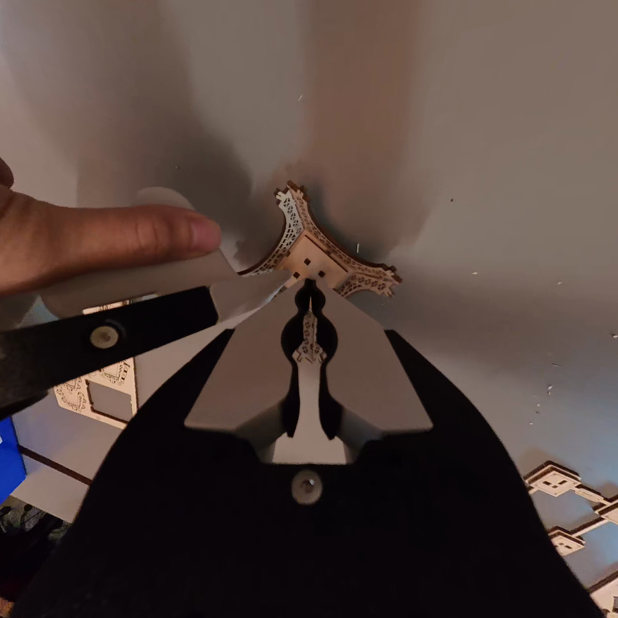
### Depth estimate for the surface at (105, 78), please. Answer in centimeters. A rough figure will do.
14 cm

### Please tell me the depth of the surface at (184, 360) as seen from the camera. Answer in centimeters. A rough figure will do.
22 cm

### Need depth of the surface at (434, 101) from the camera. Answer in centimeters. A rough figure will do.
12 cm

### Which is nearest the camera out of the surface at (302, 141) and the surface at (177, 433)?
The surface at (177, 433)

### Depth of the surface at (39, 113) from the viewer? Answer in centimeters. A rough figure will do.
15 cm

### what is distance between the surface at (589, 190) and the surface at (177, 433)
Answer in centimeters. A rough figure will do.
19 cm

